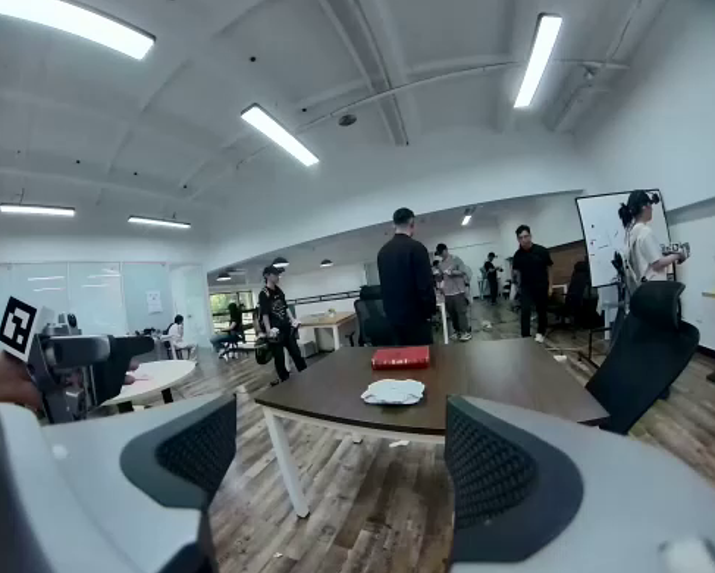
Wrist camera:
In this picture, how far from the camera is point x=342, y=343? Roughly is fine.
I'd say 307 cm.
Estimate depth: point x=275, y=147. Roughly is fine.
I'd estimate 343 cm.
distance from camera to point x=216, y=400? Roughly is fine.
Somewhere near 7 cm.
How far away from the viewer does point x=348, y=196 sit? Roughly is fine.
About 401 cm from the camera.
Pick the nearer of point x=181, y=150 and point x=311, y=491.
Should be point x=311, y=491.
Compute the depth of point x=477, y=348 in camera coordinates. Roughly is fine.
Maybe 112 cm.
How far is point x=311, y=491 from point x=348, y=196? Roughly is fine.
Best guess: 420 cm.
